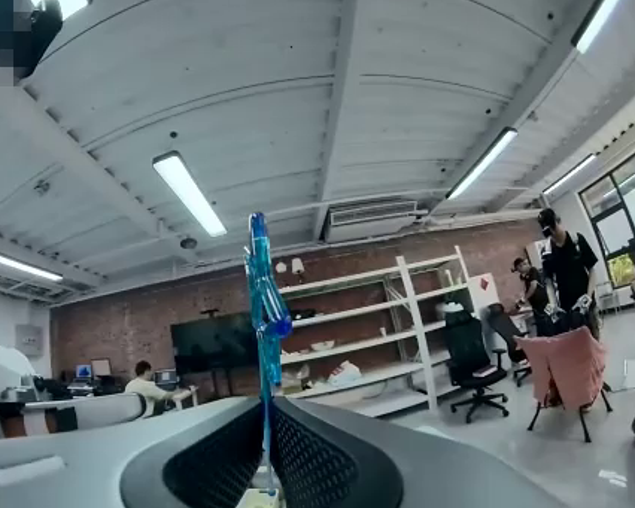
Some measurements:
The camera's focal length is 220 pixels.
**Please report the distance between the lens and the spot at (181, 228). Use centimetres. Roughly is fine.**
259

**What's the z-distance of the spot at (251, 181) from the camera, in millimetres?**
2247

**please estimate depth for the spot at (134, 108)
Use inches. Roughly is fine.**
43

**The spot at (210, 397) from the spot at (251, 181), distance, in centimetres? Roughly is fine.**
289

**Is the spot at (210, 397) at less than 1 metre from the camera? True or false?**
false

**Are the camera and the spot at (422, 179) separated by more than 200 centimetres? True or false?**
true

